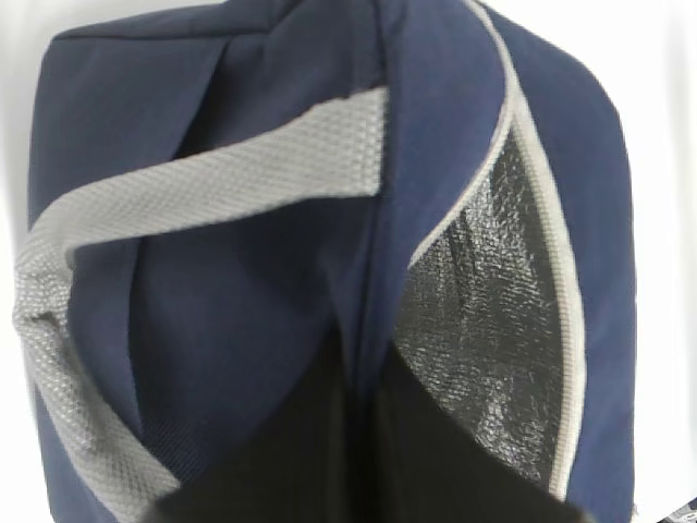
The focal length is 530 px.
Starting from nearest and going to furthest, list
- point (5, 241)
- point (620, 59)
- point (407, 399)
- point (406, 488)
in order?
point (406, 488) < point (407, 399) < point (5, 241) < point (620, 59)

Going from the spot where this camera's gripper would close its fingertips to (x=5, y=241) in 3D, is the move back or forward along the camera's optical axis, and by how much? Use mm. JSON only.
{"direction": "forward", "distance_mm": 152}

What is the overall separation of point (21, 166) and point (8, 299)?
0.223ft

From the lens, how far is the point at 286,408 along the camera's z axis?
8.4 centimetres

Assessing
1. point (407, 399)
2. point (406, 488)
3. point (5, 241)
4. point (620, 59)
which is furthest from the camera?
point (620, 59)

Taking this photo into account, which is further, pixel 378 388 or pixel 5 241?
pixel 5 241

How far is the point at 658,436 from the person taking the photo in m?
0.494

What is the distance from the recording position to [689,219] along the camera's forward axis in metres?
0.493

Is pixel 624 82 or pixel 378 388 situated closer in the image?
pixel 378 388

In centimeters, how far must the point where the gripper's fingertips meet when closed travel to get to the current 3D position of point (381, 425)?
3.9

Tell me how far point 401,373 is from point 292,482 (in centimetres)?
3.8

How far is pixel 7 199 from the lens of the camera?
273 mm

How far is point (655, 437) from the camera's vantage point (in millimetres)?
492

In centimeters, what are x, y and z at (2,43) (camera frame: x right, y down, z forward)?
(-17.4, -10.1, 27.2)

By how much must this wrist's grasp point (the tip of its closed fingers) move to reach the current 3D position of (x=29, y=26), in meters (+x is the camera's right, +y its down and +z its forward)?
(-0.165, -0.143, 0.155)

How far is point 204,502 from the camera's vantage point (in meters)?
0.057

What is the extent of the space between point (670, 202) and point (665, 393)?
0.175 meters

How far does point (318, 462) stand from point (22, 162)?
0.273 meters

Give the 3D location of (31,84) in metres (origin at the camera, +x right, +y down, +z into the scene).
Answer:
(-0.163, -0.082, 0.277)

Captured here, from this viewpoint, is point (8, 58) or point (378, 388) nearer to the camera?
point (378, 388)

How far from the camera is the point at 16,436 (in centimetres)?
28.4

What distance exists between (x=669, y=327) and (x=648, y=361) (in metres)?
0.038

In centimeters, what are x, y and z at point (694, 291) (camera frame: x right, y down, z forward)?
(32.1, 4.4, 50.2)

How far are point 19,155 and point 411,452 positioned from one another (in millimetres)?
279

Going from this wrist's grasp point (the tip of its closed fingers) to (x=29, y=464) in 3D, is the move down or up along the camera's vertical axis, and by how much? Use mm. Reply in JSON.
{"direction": "down", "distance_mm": 86}

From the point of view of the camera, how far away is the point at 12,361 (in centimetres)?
27.9

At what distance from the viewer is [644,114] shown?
459 mm
